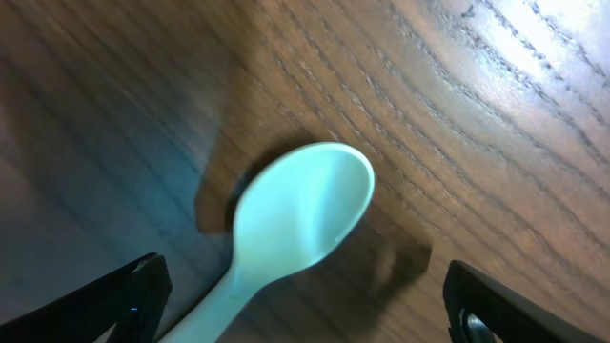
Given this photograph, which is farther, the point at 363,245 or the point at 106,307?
the point at 363,245

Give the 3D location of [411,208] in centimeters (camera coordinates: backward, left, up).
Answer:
(-9.7, -3.4, -1.2)

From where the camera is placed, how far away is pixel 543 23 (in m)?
0.073

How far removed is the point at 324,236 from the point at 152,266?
0.051 m

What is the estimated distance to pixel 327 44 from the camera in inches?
3.14

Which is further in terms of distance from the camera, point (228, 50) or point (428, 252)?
point (428, 252)

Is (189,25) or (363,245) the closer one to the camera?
(189,25)

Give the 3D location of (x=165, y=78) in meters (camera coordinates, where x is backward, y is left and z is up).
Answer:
(-0.087, 0.039, 0.026)

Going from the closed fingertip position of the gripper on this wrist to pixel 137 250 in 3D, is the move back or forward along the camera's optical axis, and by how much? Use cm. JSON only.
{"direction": "forward", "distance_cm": 2.0}

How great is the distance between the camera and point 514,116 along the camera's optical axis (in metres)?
0.083

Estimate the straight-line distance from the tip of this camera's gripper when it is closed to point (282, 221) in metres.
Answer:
0.020

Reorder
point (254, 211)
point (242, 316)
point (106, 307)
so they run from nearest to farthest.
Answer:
point (106, 307) → point (254, 211) → point (242, 316)

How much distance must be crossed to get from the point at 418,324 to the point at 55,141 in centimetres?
14.3

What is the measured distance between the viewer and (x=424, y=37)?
0.077 meters

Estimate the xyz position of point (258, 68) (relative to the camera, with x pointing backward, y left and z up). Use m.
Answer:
(-0.084, 0.012, 0.028)

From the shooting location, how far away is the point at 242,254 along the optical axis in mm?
102

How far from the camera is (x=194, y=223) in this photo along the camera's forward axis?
0.108 metres

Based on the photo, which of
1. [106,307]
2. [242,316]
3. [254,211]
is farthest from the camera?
[242,316]

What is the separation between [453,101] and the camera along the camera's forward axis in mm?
83

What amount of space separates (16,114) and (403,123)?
11.9cm

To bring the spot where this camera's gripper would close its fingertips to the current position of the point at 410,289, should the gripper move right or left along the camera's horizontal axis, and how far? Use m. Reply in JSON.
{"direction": "right", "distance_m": 0.039}

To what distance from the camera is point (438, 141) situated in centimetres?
8.8

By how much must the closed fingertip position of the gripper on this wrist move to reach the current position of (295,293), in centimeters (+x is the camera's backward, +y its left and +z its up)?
(-2.2, 0.2, -1.2)

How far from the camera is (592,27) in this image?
0.073 metres

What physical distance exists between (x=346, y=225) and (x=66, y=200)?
99mm

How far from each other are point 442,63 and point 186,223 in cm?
9.4

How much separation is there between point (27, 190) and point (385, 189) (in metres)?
0.124
